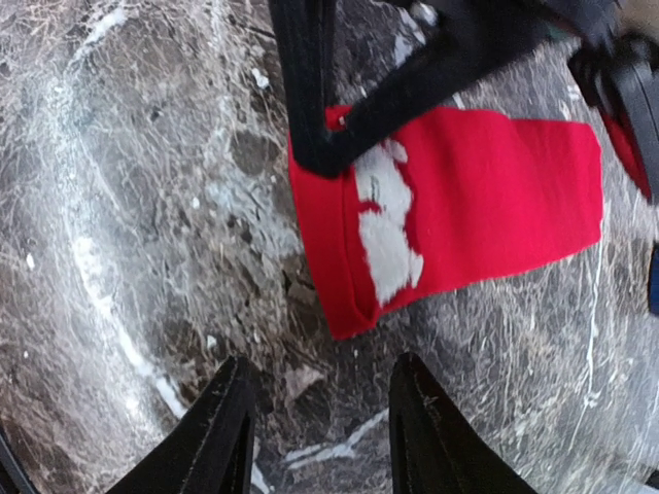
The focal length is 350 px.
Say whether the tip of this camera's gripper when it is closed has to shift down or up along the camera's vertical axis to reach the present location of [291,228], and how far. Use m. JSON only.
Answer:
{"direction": "up", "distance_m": 0.037}

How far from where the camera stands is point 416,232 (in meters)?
0.134

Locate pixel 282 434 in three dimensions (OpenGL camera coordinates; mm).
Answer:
(-14, -73, -124)

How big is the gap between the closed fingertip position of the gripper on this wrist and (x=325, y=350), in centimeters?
4.9

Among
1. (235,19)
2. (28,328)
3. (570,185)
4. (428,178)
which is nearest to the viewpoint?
(28,328)

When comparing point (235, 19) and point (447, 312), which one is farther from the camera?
point (447, 312)

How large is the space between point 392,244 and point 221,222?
0.061 m

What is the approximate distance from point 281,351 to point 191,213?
5.8 centimetres

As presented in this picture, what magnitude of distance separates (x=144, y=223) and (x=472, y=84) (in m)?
0.104

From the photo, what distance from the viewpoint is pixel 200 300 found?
11.4 centimetres

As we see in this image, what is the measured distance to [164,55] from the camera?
106mm

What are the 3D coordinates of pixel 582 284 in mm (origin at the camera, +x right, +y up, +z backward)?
(173, -24, -187)

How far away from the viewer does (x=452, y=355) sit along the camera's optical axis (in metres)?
0.149

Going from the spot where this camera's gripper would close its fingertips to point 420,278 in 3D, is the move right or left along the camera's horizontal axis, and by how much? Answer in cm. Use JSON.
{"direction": "right", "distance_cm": 3.9}

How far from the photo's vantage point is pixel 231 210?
4.58 inches

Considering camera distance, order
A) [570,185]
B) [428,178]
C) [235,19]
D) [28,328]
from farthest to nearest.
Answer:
[570,185]
[428,178]
[235,19]
[28,328]

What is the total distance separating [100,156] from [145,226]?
0.030m

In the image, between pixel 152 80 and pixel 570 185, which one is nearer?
pixel 152 80

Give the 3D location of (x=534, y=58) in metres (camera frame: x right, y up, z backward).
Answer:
(0.135, 0.118, -0.170)

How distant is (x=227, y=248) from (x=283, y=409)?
0.064 metres

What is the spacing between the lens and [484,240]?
0.146 metres

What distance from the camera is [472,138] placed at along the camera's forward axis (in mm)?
142

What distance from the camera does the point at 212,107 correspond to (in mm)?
113

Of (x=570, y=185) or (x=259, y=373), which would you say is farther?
(x=570, y=185)

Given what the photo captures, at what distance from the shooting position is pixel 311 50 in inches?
3.09

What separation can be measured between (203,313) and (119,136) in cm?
6.7

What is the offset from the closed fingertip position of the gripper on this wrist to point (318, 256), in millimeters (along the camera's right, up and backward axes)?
(-1, 27, -39)
